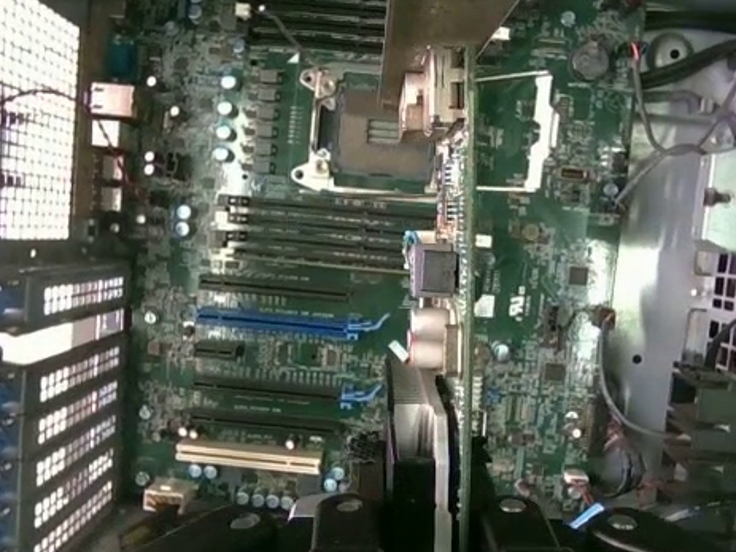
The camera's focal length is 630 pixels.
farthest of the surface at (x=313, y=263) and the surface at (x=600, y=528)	the surface at (x=313, y=263)
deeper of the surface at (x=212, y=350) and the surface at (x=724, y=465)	the surface at (x=212, y=350)
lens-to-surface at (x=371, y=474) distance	12.7 centimeters
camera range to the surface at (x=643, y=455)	36.7 centimeters
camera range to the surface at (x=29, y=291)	27.3 centimeters
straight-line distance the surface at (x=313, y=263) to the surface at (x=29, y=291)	13.7 centimeters
